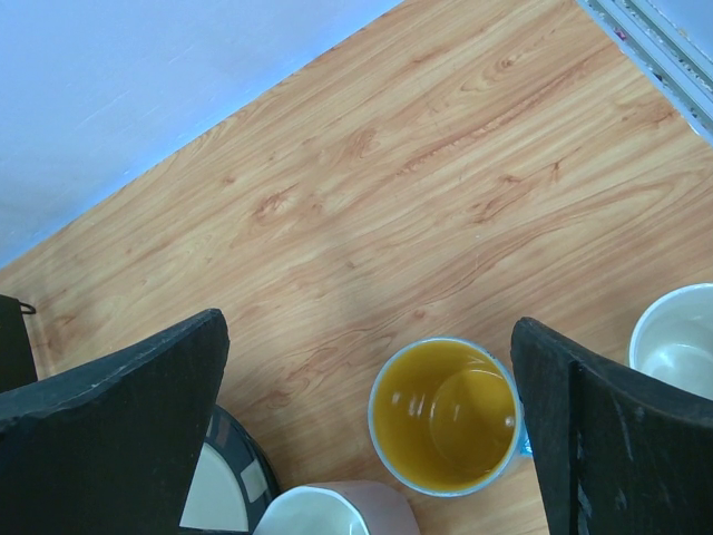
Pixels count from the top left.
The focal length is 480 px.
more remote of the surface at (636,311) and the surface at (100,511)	The surface at (636,311).
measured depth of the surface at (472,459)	33.6 centimeters.
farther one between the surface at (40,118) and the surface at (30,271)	The surface at (30,271).
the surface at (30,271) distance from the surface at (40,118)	22.0 centimeters.
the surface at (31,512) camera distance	7.2 centimeters.
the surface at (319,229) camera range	47.4 centimeters.
